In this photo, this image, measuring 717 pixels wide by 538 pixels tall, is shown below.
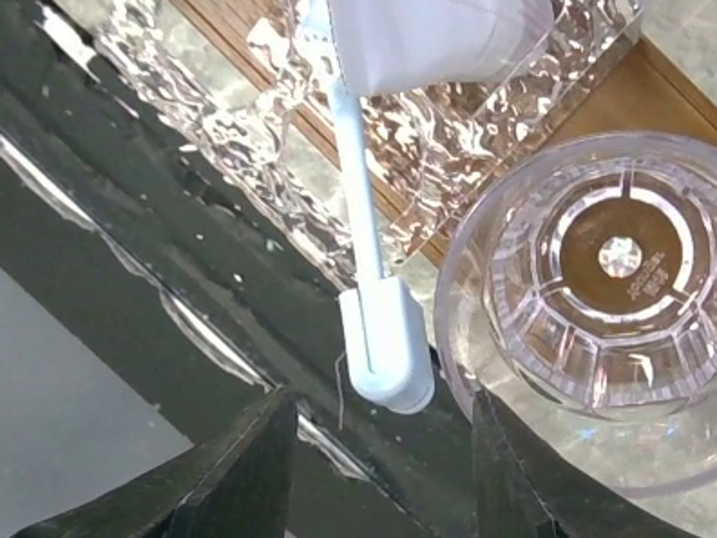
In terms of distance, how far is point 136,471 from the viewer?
358mm

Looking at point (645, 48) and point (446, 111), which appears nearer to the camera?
point (446, 111)

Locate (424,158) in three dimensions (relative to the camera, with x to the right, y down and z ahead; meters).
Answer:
(0.016, -0.026, 0.169)

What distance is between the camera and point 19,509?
39.3 cm

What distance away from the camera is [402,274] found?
0.29 meters

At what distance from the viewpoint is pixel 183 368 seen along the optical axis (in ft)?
1.09

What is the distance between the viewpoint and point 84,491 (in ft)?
1.22

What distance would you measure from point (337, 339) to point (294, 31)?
158mm

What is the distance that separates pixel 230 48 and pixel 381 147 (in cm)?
4.5

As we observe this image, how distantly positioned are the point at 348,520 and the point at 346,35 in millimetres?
275

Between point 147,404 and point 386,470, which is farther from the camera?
point 147,404

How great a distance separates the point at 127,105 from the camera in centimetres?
31.8

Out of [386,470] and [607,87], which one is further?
[386,470]

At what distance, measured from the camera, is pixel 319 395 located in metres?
0.31

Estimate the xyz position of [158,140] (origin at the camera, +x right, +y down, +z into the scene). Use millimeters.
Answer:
(-85, -55, 316)

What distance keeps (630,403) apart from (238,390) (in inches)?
7.24

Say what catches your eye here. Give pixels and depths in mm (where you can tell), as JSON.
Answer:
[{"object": "pale blue toothbrush", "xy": [366, 234]}, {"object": "cup", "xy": [629, 296], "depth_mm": 230}, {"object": "dish", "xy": [547, 46], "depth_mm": 153}]

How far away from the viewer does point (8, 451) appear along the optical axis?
0.39 m
